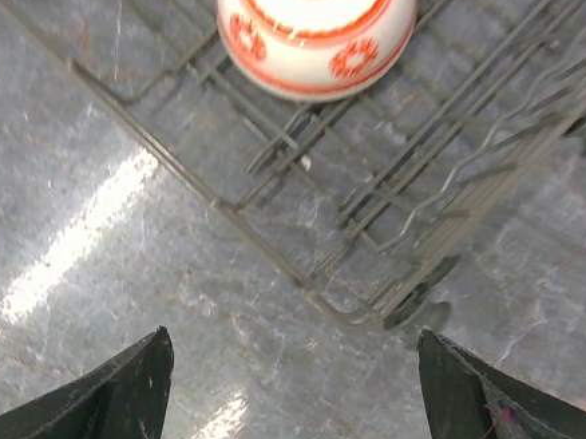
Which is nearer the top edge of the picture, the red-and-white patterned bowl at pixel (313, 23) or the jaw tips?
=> the red-and-white patterned bowl at pixel (313, 23)
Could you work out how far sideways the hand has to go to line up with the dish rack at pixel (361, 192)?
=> 3.8 cm right
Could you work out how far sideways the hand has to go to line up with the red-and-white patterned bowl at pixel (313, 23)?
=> 0.9 cm right
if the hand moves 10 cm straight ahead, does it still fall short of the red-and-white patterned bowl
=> yes
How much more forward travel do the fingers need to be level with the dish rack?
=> 15.2 cm
